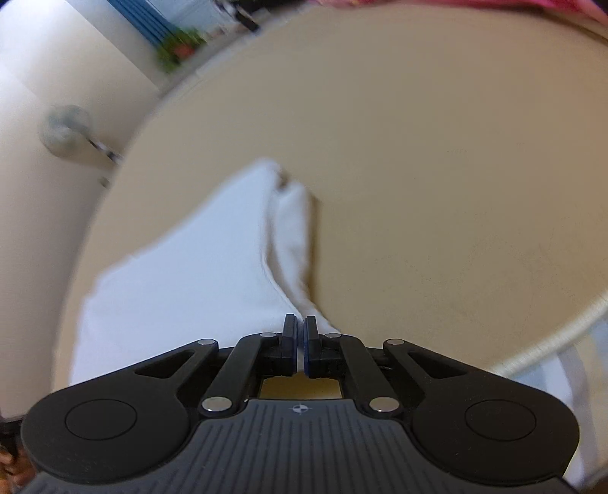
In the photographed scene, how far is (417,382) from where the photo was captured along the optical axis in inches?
2.56

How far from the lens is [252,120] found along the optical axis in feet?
1.693

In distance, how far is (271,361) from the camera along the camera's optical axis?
0.308 ft

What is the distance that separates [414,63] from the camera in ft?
1.210

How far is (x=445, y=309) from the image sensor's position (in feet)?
0.615

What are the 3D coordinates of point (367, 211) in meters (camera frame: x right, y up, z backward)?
(0.063, 0.043, -0.272)

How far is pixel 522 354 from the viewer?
0.141 metres

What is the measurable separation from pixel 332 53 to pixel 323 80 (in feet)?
0.494

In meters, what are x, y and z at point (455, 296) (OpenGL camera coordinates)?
(0.113, -0.030, -0.188)

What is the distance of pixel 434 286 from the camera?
201 millimetres

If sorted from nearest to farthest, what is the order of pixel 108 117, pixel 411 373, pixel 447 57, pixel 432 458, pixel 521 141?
pixel 432 458 < pixel 411 373 < pixel 521 141 < pixel 447 57 < pixel 108 117

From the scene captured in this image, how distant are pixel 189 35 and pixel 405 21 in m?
2.033

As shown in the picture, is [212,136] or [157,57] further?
[157,57]

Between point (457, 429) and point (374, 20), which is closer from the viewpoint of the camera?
point (457, 429)

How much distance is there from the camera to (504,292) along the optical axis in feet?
0.552

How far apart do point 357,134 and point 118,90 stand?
2.169 m

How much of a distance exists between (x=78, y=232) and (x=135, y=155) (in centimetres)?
109.2

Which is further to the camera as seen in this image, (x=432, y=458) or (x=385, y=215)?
(x=385, y=215)

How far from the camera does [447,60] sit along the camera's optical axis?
33.3 centimetres

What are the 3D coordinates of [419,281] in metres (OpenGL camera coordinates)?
(0.091, -0.020, -0.210)

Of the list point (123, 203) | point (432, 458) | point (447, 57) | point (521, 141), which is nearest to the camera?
point (432, 458)

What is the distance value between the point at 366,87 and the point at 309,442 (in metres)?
0.469

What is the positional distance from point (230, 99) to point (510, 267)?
2.435 feet
